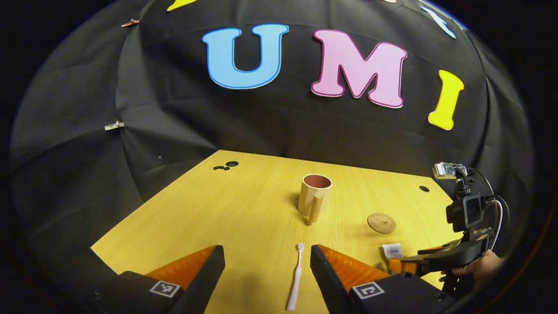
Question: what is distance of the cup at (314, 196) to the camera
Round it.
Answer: About 0.42 m.

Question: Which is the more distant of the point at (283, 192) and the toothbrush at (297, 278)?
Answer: The point at (283, 192).

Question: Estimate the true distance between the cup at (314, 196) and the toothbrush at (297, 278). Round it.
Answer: About 0.23 m.

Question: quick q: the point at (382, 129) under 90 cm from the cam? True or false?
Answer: True.

